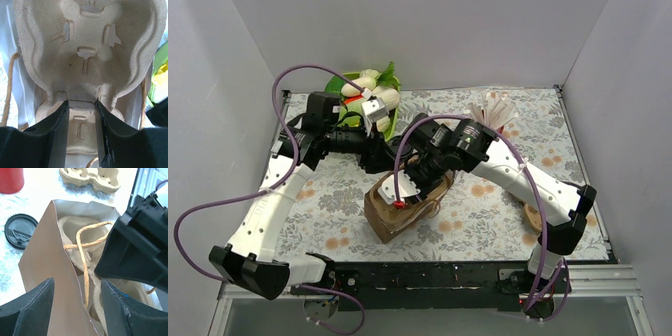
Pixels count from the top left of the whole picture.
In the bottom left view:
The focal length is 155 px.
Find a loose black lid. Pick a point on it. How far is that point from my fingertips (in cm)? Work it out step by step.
Where the fingertips would meet: at (77, 282), depth ≈ 14.9 cm
Loose black lid: at (20, 231), depth ≈ 41.5 cm
Ahead = object depth - fingertip depth = 41.5 - 14.9 = 26.6 cm
Right of the fingertips ≈ -15.4 cm
Down from the fingertips ≈ -10.5 cm
Straight-line distance = √(ahead² + right² + down²) = √(26.6² + (-15.4)² + (-10.5)²) = 32.5 cm
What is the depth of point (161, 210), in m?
0.140
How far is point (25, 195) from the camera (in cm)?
48.0
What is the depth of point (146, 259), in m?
0.145
